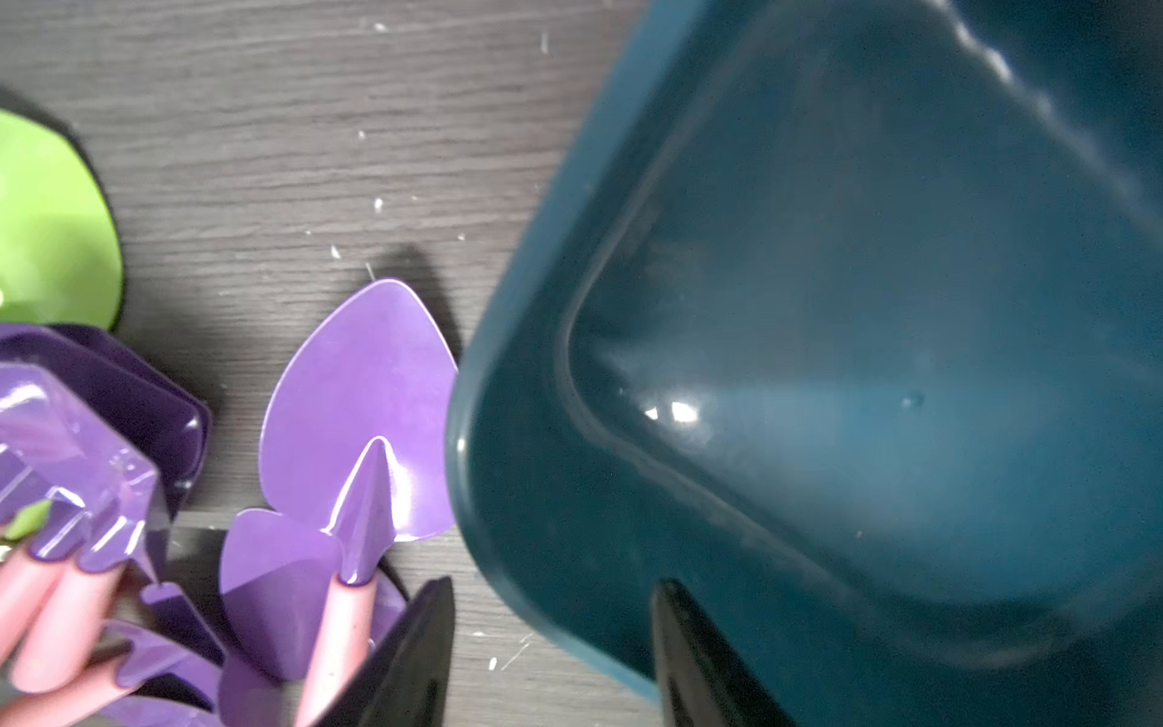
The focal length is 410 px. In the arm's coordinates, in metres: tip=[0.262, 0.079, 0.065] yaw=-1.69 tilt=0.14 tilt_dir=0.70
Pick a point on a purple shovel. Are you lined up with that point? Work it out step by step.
Purple shovel: pixel (353, 428)
Spot straight below the gripper: (578, 464)
Gap right in the image ≈ -0.081 m
Gap up in the image ≈ 0.008 m
Image right, in the arm's axes = (cos(yaw), sin(yaw)) = (cos(-1.69), sin(-1.69)) = (-0.119, -0.993)
Image up, in the arm's axes = (-sin(yaw), cos(yaw)) = (0.993, -0.119)
Move = gap right · image right + gap up · image up = -0.081 · (-0.119, -0.993) + 0.008 · (0.993, -0.119) = (0.018, 0.079) m
Goal = tip + move = (0.262, 0.079) + (0.018, 0.079) = (0.280, 0.158) m
Length of the move = √(0.018² + 0.079²) = 0.081 m
Lined up (within 0.02 m)? 0.081 ≥ 0.02, so no
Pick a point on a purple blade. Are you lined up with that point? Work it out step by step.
Purple blade: pixel (365, 385)
Spot straight below the gripper: (578, 464)
Gap right in the image ≈ -0.073 m
Gap up in the image ≈ 0.024 m
Image right, in the arm's axes = (cos(yaw), sin(yaw)) = (cos(-1.69), sin(-1.69)) = (-0.119, -0.993)
Image up, in the arm's axes = (-sin(yaw), cos(yaw)) = (0.993, -0.119)
Move = gap right · image right + gap up · image up = -0.073 · (-0.119, -0.993) + 0.024 · (0.993, -0.119) = (0.033, 0.070) m
Goal = tip + move = (0.262, 0.079) + (0.033, 0.070) = (0.295, 0.149) m
Length of the move = √(0.033² + 0.070²) = 0.077 m
Lined up (within 0.02 m)? 0.077 ≥ 0.02, so no
